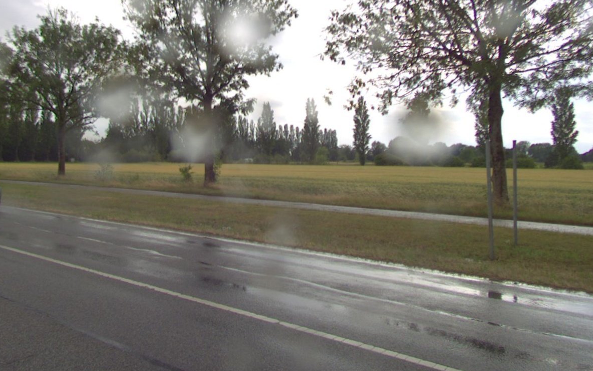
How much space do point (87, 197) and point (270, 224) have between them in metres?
10.7

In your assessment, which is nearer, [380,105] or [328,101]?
[380,105]

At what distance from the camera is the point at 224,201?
1948 cm

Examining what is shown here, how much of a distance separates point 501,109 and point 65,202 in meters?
15.2

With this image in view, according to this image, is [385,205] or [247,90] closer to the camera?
[385,205]

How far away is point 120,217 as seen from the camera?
41.3 feet

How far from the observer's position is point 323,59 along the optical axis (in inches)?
656

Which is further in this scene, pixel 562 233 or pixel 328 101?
pixel 328 101

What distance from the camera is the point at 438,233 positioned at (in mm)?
11158

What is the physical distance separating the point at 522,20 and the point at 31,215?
1296cm

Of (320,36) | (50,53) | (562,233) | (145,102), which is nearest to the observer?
(562,233)

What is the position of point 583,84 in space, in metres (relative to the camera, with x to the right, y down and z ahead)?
(7.69, -2.69, 14.38)

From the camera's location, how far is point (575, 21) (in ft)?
54.8

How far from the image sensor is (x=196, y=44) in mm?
22216

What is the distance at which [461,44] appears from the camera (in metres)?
15.6

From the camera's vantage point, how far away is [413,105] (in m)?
17.4

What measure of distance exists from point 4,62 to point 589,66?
2828 centimetres

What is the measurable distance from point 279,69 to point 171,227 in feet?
46.4

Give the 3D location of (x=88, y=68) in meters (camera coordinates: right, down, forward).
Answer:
(-14.89, -8.11, 33.95)

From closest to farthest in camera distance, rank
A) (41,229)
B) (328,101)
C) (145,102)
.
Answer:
(41,229) → (328,101) → (145,102)

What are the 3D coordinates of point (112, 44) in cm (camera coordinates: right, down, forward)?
(-1143, -845, 2953)

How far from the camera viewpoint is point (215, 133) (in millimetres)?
23539

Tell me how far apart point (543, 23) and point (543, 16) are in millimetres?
227
